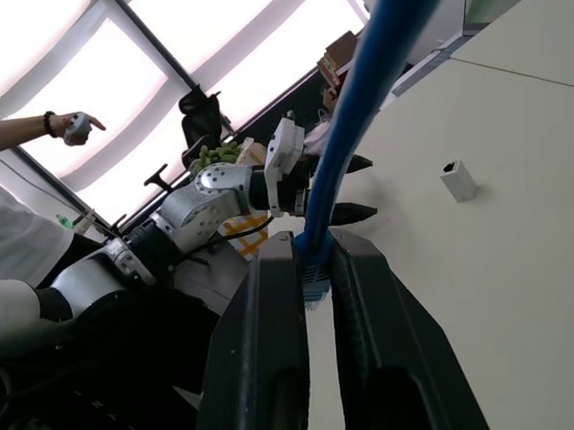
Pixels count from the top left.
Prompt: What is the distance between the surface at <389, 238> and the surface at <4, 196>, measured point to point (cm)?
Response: ~85.6 cm.

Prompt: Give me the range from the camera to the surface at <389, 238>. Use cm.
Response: ~42.8 cm.

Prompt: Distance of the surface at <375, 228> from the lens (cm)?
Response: ~45.9 cm.

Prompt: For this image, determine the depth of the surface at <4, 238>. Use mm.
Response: ~844 mm.

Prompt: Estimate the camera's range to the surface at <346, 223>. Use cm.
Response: ~45.4 cm.

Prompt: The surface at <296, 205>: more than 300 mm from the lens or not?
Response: Yes.

